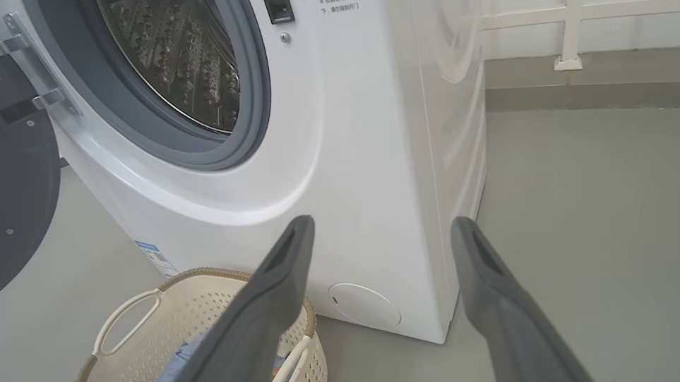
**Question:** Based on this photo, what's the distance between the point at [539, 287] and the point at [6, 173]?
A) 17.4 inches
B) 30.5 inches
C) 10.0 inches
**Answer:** B)

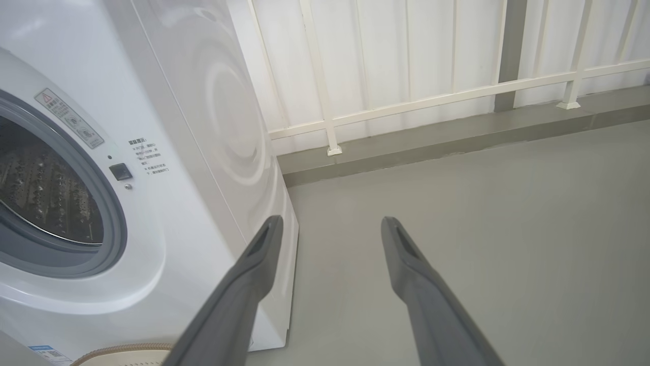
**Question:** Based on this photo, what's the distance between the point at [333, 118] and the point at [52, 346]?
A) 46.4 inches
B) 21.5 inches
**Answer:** A)

